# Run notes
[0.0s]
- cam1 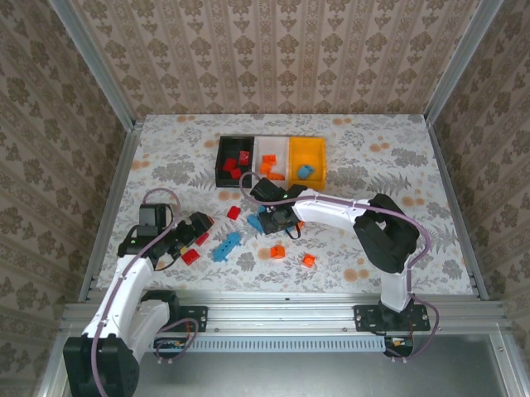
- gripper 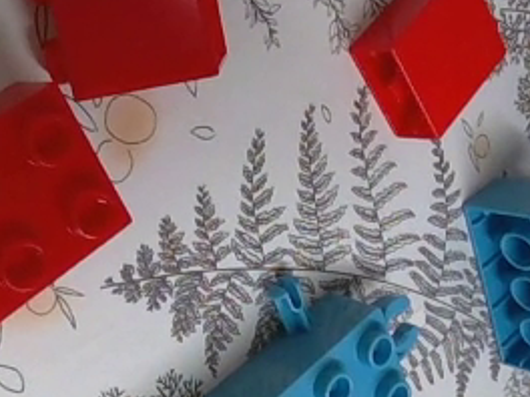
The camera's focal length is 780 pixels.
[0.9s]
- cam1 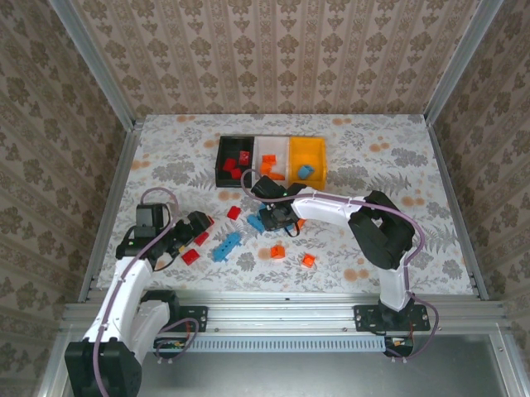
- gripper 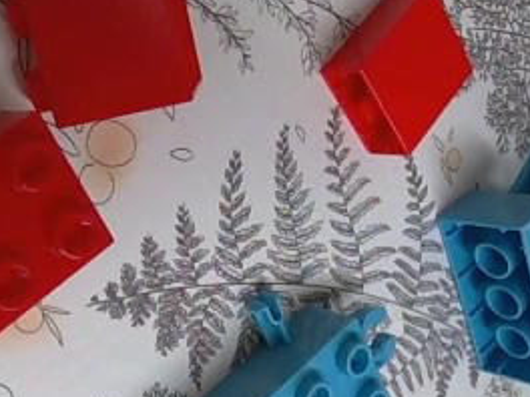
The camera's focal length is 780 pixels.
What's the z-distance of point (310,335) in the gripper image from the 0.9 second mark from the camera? 0.208 m
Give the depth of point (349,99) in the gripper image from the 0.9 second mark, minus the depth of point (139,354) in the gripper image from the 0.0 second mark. 0.042 m
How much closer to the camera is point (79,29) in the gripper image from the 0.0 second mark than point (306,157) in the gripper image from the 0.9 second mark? 0.073 m
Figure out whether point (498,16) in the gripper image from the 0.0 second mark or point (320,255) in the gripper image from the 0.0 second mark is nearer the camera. point (320,255) in the gripper image from the 0.0 second mark
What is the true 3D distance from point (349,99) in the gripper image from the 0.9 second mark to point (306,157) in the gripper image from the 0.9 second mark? 0.021 m
